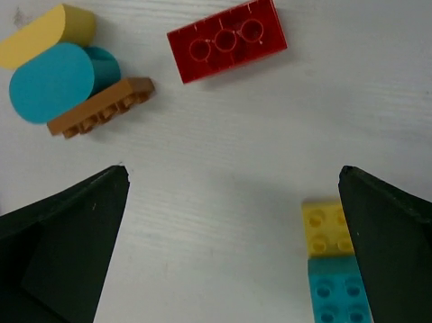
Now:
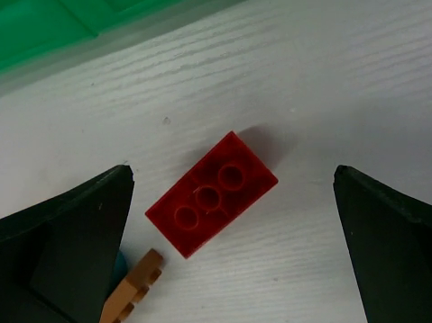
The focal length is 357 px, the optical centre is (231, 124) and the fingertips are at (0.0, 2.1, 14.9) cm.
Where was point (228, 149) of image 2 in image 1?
[259, 7]
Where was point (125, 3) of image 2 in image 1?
out of view
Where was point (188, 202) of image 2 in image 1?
[207, 39]
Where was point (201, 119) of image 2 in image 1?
out of view
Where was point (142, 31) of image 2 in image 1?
out of view
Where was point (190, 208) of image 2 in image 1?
[206, 43]
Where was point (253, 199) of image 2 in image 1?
[261, 54]
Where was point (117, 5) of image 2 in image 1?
out of view
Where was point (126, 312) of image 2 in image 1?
[113, 110]
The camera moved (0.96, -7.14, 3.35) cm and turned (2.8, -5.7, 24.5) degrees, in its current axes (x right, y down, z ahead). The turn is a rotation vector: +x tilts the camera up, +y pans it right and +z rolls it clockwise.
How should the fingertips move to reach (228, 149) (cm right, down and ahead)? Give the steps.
Match in image 1: (259, 7)
Lens distortion: small
Without the rotation = (259, 7) rotated by (-2.8, 5.7, -24.5) degrees = (246, 16)
Parallax in y = 16 − 149 = -133 px
Pixels from centre = 16 − 124 = -108 px
Depth = (focal length × move down − pixels from centre × move ahead) / parallax = (357 × (-7.14) − (-108) × 3.35) / (-133) = (-2548.98 − (-361.8)) / (-133) = -2187.18 / (-133) = 16.4 cm
Right of the camera = (x − centre x) × depth / focal length = (228 − 231) × 16.4 / 357 = -0.1 cm
Down from the camera = (y − centre y) × depth / focal length = (149 − 124) × 16.4 / 357 = 1.1 cm
From the fingertips = (right, down, depth) − fingertips = (-0.1, 1.1, 16.4) − (0.0, 2.1, 14.9) = (-0.1, -1.0, 1.5) cm
Is that point where the fingertips would close? no
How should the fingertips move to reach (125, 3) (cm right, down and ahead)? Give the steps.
Match in image 1: out of view, so can't triangulate
Depth ≈ 14.8 cm
Right of the camera = (x − centre x) × depth / focal length = (125 − 231) × 14.8 / 357 = -4.4 cm
Down from the camera = (y − centre y) × depth / focal length = (3 − 124) × 14.8 / 357 = -5.0 cm
From the fingertips = (right, down, depth) − fingertips = (-4.4, -5.0, 14.8) − (0.0, 2.1, 14.9) = (-4.4, -7.1, -0.1) cm
Is that point where the fingertips would close? no
